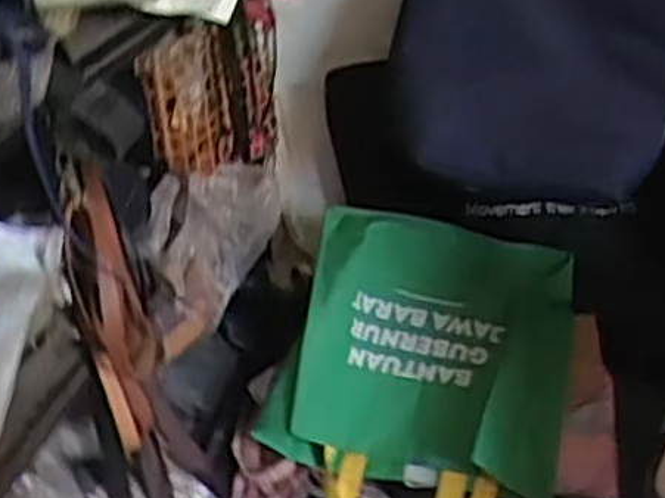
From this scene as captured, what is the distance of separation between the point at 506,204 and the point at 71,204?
28.93 inches

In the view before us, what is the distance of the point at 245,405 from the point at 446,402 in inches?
11.09

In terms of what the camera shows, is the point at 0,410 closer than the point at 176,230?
Yes

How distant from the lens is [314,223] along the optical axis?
1.46m

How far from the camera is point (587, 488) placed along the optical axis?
1291 millimetres

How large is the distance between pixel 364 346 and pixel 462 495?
9.36 inches

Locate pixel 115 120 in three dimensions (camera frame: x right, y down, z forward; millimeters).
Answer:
(-186, -111, 850)

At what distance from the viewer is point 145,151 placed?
110.9cm

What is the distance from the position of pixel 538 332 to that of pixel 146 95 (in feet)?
2.15

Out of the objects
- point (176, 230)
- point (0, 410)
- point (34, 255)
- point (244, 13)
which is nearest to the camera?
point (0, 410)

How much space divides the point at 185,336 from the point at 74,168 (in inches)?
11.55

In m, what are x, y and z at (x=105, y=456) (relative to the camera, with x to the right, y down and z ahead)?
(-0.240, 0.220, 1.050)

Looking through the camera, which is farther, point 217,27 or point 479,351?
point 479,351

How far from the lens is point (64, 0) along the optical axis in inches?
33.30

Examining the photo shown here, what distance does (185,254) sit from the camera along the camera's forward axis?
1.08 meters

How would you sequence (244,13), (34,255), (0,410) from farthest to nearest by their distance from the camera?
(244,13) → (34,255) → (0,410)

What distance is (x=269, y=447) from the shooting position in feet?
4.21

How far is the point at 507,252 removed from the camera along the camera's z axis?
1359 mm

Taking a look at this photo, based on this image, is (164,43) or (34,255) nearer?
(34,255)

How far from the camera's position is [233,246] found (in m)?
1.13

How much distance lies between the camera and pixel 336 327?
4.399ft

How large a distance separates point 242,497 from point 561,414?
1.496ft

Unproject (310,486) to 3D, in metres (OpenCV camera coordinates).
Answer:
(-0.030, 0.332, 1.367)
